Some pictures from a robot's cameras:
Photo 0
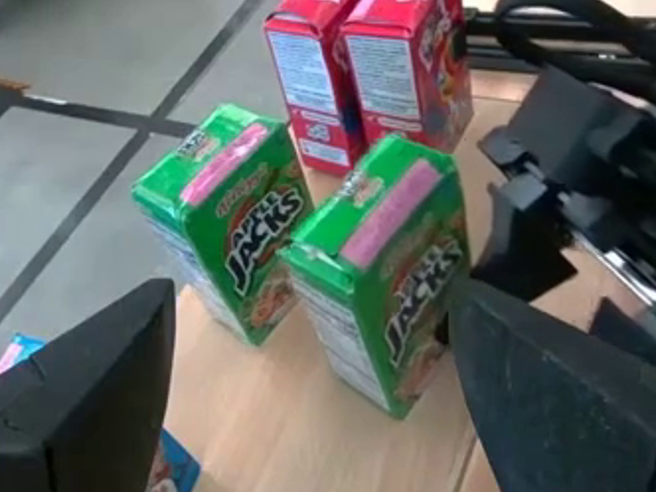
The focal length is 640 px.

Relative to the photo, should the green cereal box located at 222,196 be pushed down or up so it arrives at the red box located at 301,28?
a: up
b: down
a
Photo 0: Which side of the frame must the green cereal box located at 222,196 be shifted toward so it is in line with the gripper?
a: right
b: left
a
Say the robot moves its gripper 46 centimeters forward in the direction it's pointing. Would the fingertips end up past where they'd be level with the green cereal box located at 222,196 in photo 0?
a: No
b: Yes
b
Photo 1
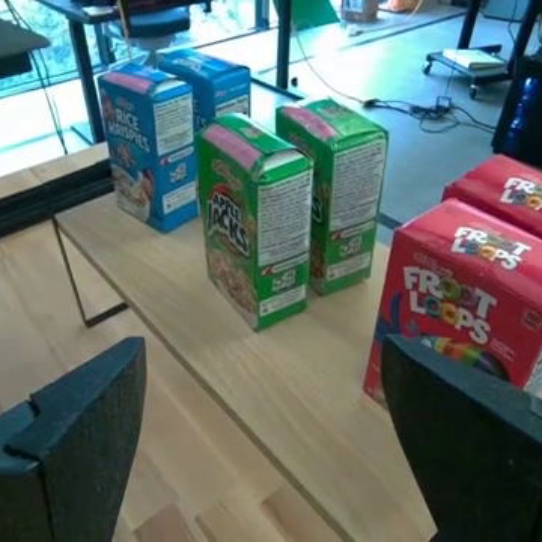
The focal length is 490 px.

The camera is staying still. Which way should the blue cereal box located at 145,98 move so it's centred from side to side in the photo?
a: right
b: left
a
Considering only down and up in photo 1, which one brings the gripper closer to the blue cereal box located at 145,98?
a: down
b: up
b
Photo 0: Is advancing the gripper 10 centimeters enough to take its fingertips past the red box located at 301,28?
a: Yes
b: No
b
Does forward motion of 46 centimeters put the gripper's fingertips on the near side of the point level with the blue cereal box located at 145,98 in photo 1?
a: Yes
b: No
b
